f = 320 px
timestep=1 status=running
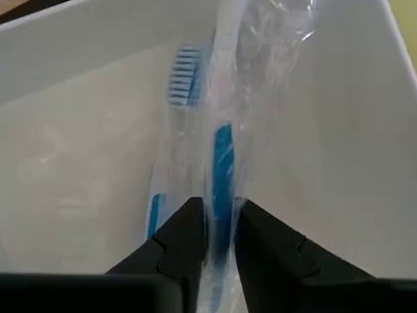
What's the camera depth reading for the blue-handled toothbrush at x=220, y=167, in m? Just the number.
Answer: 0.092
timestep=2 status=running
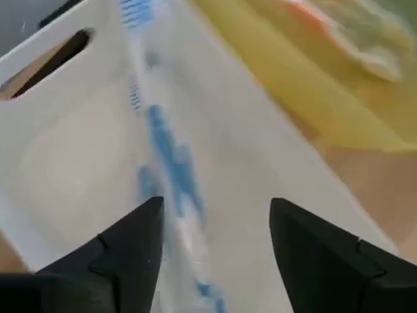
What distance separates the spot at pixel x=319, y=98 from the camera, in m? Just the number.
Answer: 0.193
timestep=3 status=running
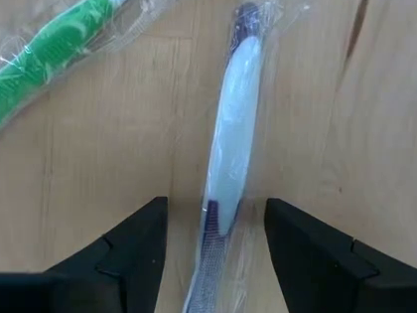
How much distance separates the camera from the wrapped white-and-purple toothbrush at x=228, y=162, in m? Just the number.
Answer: 0.096
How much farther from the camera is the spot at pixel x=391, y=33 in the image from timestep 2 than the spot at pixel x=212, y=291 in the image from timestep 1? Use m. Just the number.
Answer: 0.134
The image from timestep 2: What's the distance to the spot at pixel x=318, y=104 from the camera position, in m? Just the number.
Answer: 0.202
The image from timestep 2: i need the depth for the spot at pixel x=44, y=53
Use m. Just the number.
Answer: 0.148
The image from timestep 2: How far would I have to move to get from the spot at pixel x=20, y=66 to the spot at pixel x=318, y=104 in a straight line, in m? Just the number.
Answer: 0.165
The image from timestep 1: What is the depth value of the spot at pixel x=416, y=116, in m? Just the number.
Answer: 0.163
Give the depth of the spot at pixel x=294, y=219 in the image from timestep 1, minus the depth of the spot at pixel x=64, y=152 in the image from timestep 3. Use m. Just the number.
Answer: 0.048
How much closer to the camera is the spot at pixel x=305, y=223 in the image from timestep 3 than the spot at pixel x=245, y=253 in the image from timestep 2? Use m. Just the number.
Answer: 0.128
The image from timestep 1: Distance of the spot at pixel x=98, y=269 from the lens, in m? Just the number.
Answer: 0.132
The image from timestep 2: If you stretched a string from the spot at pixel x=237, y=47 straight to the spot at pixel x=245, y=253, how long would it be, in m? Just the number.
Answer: 0.136
